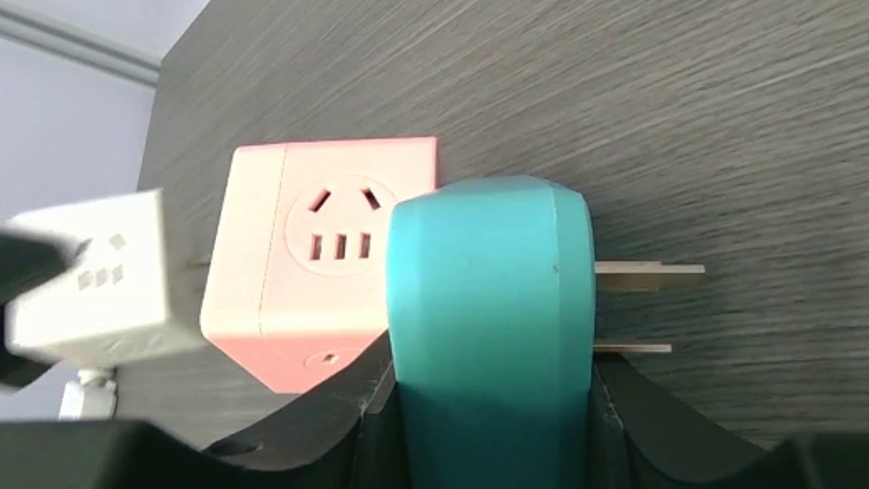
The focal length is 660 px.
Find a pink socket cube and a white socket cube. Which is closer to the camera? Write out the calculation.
Pink socket cube: pixel (295, 297), depth ~ 15.9 cm
White socket cube: pixel (124, 305), depth ~ 25.9 cm
Compare the depths: 15.9 < 25.9
Closer to the camera: pink socket cube
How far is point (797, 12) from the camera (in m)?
0.172
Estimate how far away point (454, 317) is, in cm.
9.5
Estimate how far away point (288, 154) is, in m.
0.178
